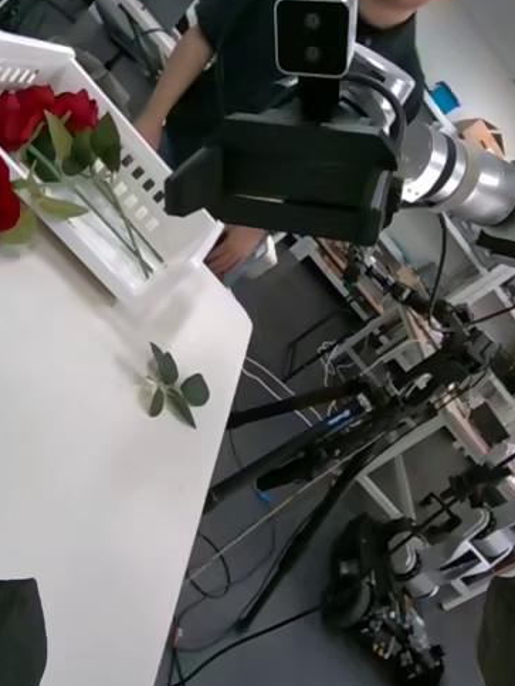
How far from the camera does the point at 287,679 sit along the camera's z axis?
1762 mm

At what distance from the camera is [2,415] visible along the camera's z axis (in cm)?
47.3

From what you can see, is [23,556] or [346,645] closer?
[23,556]

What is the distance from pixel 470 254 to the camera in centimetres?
574.8

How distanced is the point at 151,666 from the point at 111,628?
0.150 feet

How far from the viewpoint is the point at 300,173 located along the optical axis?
32.2cm

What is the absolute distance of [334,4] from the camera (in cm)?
29.3

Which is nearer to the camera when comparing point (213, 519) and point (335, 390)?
point (335, 390)

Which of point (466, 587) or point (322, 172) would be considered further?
point (466, 587)

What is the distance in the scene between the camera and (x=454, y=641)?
290.3cm

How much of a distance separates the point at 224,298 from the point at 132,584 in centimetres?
66.2

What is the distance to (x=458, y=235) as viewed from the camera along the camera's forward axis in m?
5.730

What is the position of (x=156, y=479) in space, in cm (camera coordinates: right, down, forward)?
(-10.5, 14.2, 58.7)

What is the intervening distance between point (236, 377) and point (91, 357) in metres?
0.314

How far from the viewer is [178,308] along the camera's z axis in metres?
0.880

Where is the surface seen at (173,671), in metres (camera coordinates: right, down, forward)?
(-0.213, 0.840, 1.452)

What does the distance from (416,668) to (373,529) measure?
1.748ft
